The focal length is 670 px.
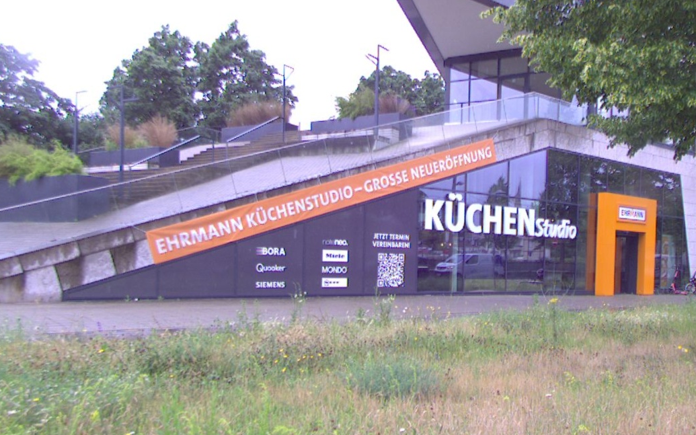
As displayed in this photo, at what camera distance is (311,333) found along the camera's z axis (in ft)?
29.6

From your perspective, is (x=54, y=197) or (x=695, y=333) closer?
(x=695, y=333)

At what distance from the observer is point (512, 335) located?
32.0 feet

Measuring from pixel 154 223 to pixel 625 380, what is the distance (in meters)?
12.8

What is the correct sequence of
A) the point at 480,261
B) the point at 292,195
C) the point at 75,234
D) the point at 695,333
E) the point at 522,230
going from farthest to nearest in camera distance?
the point at 480,261 → the point at 522,230 → the point at 292,195 → the point at 75,234 → the point at 695,333

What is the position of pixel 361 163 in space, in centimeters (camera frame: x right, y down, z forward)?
(43, -156, 2027)

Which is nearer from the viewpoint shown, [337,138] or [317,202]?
[317,202]

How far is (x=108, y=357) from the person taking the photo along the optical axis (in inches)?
259

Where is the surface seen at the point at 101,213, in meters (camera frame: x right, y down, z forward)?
(-6.61, -0.07, 18.87)

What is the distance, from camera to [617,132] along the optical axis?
1036cm

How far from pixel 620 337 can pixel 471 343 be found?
286 cm

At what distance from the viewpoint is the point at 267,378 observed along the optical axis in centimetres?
629

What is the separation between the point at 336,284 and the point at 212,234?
3.91 metres

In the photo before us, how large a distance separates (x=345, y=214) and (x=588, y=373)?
12974 millimetres

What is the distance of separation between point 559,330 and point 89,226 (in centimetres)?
1197

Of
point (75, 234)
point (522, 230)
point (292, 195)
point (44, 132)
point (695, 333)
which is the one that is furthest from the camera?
point (44, 132)

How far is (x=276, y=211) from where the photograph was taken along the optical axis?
60.6ft

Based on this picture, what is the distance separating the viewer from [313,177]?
1916 cm

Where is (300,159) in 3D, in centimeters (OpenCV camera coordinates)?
(-157, -189, 2336)

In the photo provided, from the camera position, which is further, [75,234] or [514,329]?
[75,234]

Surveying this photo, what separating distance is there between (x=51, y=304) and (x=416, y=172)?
35.9ft

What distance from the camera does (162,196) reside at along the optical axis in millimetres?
19998

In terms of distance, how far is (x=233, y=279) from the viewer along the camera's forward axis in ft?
58.3
